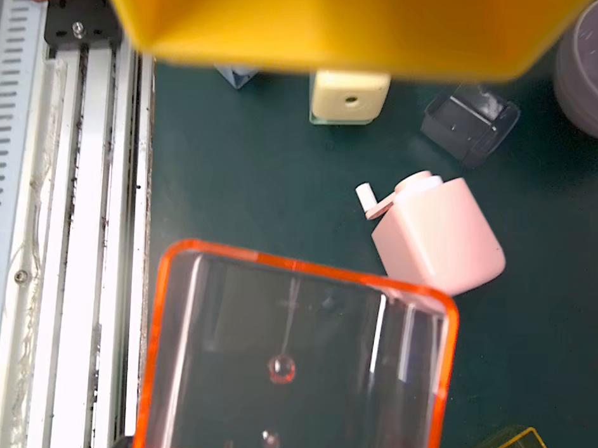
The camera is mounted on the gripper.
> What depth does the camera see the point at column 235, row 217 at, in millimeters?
About 355 mm.
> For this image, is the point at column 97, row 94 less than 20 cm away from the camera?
Nope.
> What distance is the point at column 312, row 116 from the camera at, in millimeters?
About 380 mm from the camera.
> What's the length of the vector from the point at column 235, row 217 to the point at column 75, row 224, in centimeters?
Around 13.3 cm, point to point.
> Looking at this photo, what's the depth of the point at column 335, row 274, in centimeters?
The camera is 6.6 cm from the point at column 335, row 274.
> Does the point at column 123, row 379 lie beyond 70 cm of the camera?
Nope.
